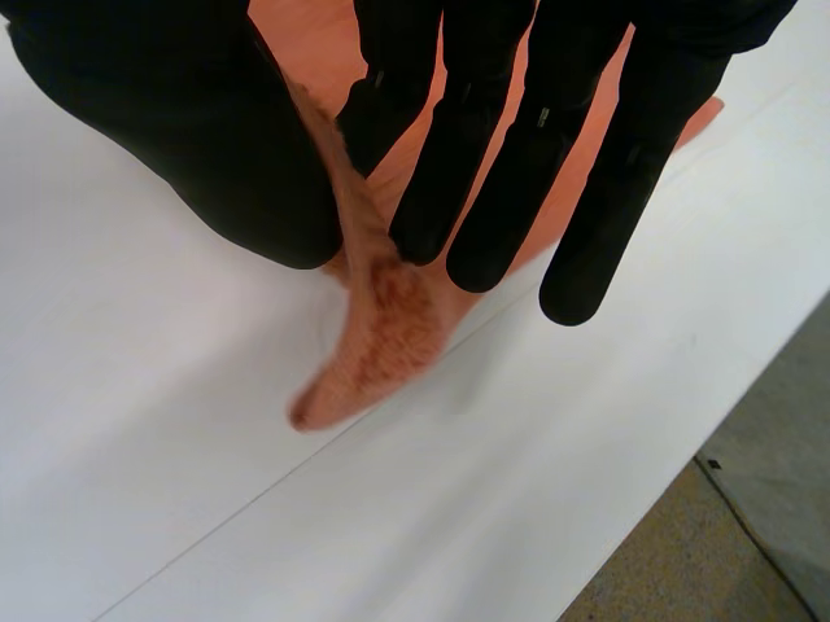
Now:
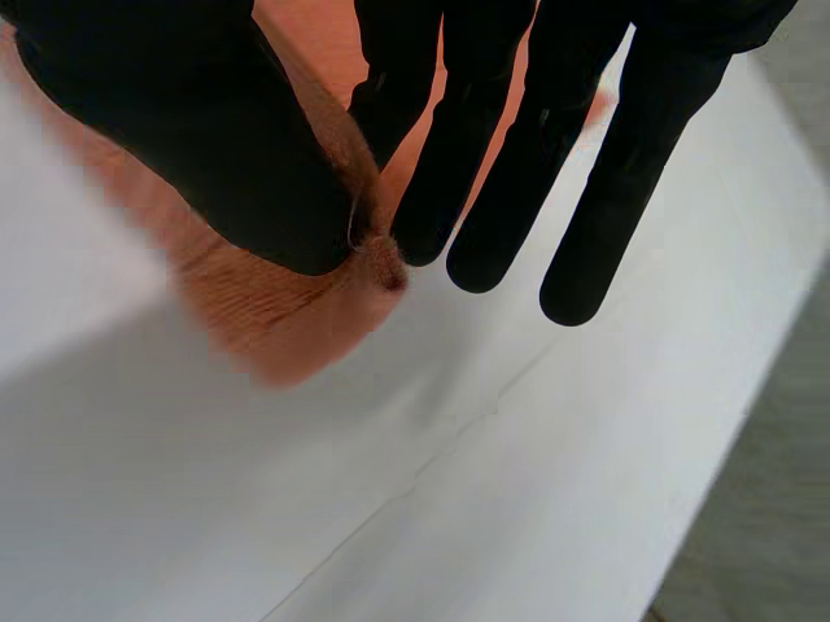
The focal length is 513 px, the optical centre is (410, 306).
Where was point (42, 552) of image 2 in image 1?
[256, 330]
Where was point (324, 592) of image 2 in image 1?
[439, 382]
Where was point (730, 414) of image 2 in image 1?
[808, 289]
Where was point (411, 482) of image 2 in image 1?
[503, 313]
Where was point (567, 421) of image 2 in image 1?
[638, 280]
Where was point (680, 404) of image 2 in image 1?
[752, 276]
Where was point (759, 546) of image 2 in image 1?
out of view
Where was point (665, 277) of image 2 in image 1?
[745, 161]
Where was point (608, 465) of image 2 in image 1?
[676, 319]
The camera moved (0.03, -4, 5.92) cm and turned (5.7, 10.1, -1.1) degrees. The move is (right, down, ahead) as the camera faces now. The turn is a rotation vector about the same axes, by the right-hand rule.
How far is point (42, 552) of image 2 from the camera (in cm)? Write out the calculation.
Same point in image 1: (256, 330)
Lens distortion: small
With the camera's turn undone = (256, 330) rotated by (-5.7, -10.1, 1.1) degrees = (148, 381)
Parallax in y = 381 - 552 = -171 px
Pixels from centre = 381 - 306 = 75 px
Depth = (focal length × move down - pixels from centre × move ahead) / parallax = (513 × (-4) - 75 × 5.92) / (-171) = (-2052 - 444) / (-171) = -2496 / (-171) = 14.6 cm
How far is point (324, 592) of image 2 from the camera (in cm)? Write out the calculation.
Same point in image 1: (439, 382)
Lens distortion: small
With the camera's turn undone = (439, 382) rotated by (-5.7, -10.1, 1.1) degrees = (346, 436)
Parallax in y = 436 - 592 = -156 px
Pixels from centre = 436 - 306 = 130 px
Depth = (focal length × move down - pixels from centre × move ahead) / parallax = (513 × (-4) - 130 × 5.92) / (-156) = (-2052 - 769.6) / (-156) = -2821.6 / (-156) = 18.1 cm
